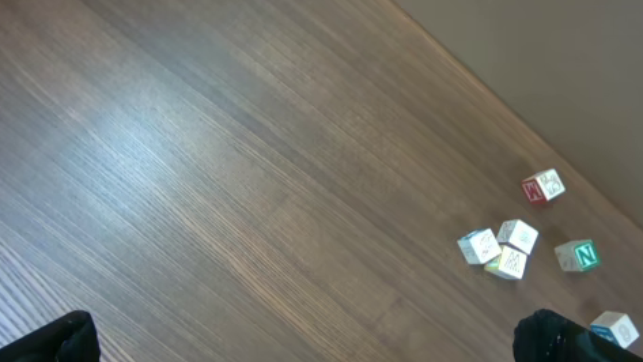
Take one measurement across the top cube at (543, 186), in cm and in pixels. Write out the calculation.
Real span ≈ 4.2 cm
Opposite edges: (526, 195), (559, 179)
Span in pixels = √((559 − 526)² + (195 − 179)²) = 37 px
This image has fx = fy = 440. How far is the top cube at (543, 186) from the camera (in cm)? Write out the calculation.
Depth = focal length × real span ÷ span in pixels = 440 × 4.2 ÷ 37 = 49.9 cm
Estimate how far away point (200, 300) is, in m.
0.446
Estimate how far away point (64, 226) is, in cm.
43.5
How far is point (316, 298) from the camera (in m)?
0.469
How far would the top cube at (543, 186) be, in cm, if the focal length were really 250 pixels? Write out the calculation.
Depth = focal length × real span ÷ span in pixels = 250 × 4.2 ÷ 37 = 28.4 cm
